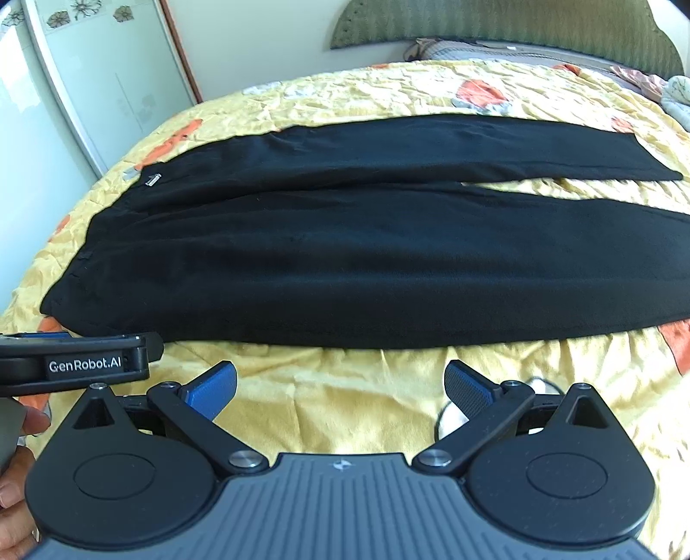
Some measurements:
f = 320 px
<question>Given the spot at pixel [427, 45] and the black label plate at pixel [84, 365], return the one farther from the camera. Reply in plain English.</question>
<answer>Probably the spot at pixel [427, 45].</answer>
<question>Given the spot at pixel [200, 348] and the spot at pixel [339, 41], return the one farther from the camera. Reply in plain English.</question>
<answer>Probably the spot at pixel [339, 41].</answer>
<question>Given the spot at pixel [480, 143] and the spot at pixel [152, 153], return the one farther from the camera. Reply in plain English.</question>
<answer>Probably the spot at pixel [152, 153].</answer>
